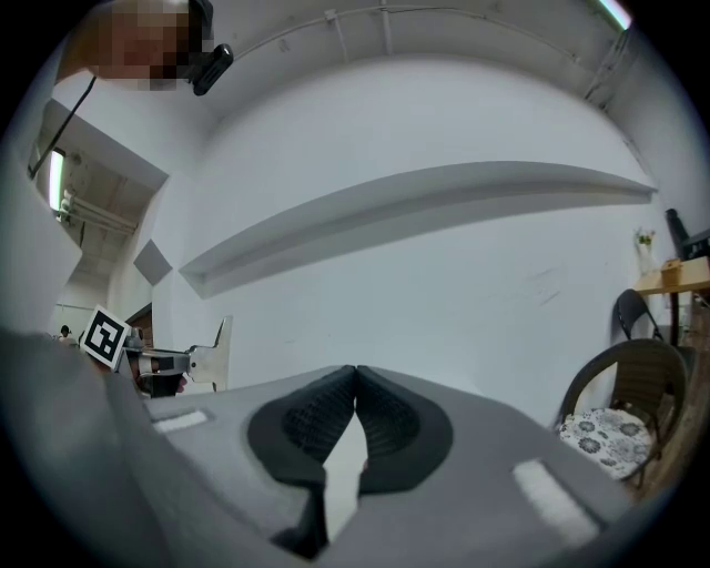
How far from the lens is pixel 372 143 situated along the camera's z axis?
1.674 ft

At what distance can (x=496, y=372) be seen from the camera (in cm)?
45.5

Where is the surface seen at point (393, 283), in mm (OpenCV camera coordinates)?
(127, 4, 580)

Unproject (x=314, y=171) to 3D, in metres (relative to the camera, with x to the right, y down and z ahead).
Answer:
(-0.155, -0.404, 0.534)

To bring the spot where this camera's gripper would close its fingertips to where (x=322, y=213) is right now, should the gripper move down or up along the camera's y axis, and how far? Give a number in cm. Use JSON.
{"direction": "up", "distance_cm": 31.2}

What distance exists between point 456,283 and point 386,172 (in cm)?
44.1

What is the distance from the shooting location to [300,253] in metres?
0.67

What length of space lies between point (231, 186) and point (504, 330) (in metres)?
1.31

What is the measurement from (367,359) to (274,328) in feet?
1.31

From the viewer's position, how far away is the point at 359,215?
646 mm

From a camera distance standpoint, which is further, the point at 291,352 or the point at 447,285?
the point at 291,352

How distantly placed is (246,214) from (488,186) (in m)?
1.02

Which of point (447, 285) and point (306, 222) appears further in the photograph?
point (306, 222)

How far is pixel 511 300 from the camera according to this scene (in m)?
0.48

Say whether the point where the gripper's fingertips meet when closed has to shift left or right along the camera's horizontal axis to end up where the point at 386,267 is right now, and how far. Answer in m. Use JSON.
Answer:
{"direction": "right", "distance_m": 0.113}

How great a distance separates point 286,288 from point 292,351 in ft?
0.83

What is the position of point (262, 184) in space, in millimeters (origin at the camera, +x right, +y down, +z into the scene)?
(-392, -405, 581)

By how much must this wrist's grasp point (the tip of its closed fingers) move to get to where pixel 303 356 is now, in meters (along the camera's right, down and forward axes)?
(-0.200, 0.234, 0.493)

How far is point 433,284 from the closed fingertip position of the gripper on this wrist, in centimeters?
52.4

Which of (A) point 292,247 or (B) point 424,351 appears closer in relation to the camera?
(B) point 424,351

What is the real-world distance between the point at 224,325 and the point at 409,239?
1.972 ft

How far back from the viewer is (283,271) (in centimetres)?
67.4

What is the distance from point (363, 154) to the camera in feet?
1.66

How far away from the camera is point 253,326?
0.67m

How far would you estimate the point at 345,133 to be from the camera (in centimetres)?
54.7
